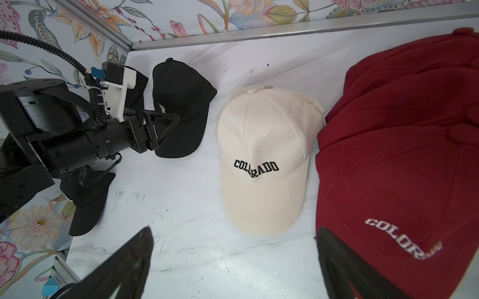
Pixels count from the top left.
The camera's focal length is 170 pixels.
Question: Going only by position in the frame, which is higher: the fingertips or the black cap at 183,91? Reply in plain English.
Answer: In the frame, the black cap at 183,91 appears higher than the fingertips.

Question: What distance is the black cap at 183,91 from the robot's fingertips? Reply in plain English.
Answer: It's 34.9 cm.

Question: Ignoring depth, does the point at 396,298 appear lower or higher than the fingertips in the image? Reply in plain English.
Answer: The point at 396,298 is lower in the image.

